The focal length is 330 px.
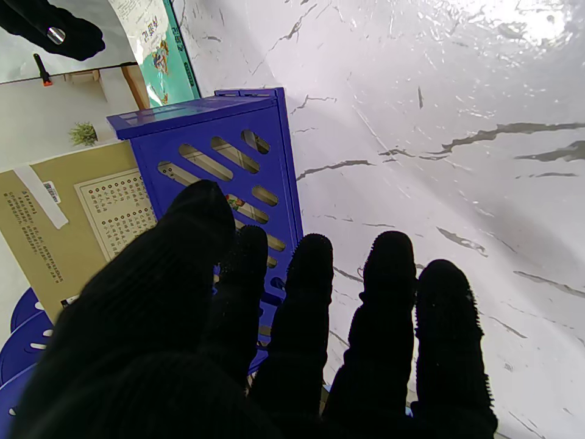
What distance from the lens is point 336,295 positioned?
0.986 feet

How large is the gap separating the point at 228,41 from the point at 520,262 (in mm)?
310

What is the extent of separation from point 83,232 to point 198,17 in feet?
0.916

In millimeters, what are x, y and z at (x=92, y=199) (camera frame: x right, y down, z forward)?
(-139, -14, 229)

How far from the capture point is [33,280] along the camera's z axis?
0.737 ft

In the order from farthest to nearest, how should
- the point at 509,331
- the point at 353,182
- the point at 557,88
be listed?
the point at 353,182 > the point at 509,331 > the point at 557,88

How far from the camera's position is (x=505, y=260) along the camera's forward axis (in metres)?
0.145

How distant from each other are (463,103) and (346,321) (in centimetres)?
21.1

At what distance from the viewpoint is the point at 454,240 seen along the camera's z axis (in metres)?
0.166

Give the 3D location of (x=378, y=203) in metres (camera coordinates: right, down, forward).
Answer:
(0.053, -0.009, 0.207)

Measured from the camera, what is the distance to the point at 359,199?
223 millimetres

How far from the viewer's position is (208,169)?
25.8cm

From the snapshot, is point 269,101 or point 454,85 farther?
point 269,101

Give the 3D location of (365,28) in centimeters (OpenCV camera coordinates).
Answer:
(3.7, -9.7, 17.2)

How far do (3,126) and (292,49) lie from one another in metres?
0.993

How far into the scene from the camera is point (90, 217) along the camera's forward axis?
0.231 metres

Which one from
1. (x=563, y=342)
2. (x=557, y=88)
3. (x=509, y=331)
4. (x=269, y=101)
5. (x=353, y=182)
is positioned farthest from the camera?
(x=269, y=101)

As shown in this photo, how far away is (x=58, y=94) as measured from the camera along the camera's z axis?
3.217 feet

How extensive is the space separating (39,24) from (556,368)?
0.515 meters

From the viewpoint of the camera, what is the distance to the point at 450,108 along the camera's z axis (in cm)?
14.6

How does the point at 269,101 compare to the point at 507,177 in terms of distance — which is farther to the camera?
the point at 269,101

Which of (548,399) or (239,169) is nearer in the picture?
(548,399)
